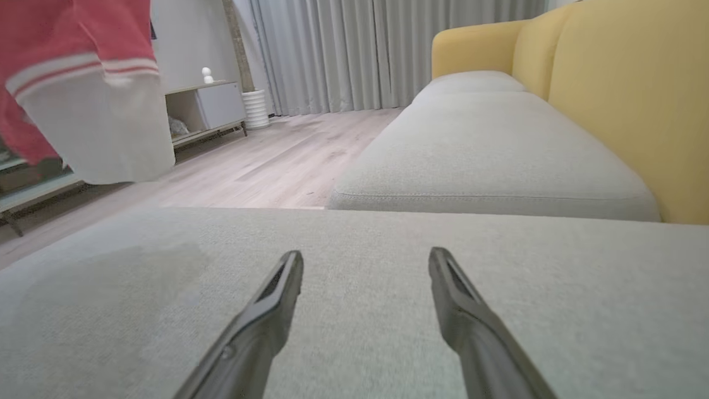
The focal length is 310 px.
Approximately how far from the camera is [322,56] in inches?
145.26

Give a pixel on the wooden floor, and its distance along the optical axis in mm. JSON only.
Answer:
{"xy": [272, 158], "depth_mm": 2257}

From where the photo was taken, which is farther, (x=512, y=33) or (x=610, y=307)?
(x=512, y=33)

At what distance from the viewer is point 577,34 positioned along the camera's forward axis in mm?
1024

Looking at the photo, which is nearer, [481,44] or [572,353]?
[572,353]

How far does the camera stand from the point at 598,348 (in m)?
0.17

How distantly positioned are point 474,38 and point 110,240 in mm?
2677

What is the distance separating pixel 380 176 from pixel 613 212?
1.223ft

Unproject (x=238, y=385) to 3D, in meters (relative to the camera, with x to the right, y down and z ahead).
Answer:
(-0.024, 0.038, 0.060)

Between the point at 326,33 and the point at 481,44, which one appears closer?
the point at 481,44

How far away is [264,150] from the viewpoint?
2.51 m

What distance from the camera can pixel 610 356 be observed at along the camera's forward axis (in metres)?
0.16

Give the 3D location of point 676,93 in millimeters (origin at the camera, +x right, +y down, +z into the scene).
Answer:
(506, -169, 477)

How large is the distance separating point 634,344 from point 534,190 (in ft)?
1.15

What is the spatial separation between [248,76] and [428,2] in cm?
191.2

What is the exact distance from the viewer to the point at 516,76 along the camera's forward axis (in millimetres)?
2047

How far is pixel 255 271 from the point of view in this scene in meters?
0.29

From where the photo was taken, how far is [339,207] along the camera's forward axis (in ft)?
1.94

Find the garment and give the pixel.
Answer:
(51, 44)
